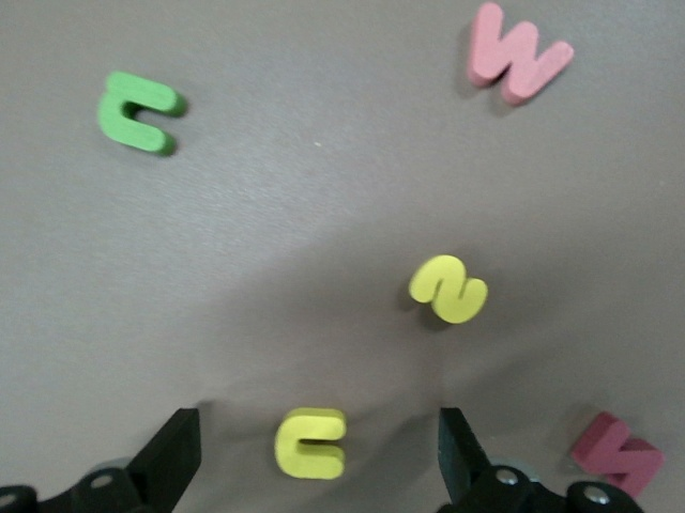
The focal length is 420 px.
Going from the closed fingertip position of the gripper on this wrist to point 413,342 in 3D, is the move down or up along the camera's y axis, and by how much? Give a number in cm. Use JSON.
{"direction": "up", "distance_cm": 3.2}

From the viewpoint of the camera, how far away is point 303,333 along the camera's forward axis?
0.152 metres

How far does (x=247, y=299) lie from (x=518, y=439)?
114mm

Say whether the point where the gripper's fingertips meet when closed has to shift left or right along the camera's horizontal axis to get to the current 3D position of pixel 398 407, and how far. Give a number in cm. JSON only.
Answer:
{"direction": "right", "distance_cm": 3.0}

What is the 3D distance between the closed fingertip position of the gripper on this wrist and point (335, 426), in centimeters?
1.7

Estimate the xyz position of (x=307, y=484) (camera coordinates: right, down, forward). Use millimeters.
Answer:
(-14, 84, 155)

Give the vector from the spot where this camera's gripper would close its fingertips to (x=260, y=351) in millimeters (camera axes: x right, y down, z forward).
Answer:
(-21, -29, -12)

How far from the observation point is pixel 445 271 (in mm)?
142

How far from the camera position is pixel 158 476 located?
0.119m

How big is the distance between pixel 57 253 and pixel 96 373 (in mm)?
46

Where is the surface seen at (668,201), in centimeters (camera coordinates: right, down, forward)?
(11.7, -2.2, 15.0)

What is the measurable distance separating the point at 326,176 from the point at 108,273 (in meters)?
0.087

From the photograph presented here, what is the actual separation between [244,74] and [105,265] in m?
0.086

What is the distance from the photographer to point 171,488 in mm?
127

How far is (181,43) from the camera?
0.479 ft

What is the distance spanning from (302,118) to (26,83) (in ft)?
0.325

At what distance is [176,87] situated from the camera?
0.147 metres

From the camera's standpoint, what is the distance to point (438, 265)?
0.142 metres

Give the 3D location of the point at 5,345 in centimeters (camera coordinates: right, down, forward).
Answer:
(-12.5, 3.1, 15.2)

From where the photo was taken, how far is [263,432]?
0.154m

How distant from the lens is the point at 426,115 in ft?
0.484

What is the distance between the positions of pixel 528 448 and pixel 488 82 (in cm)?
13.5
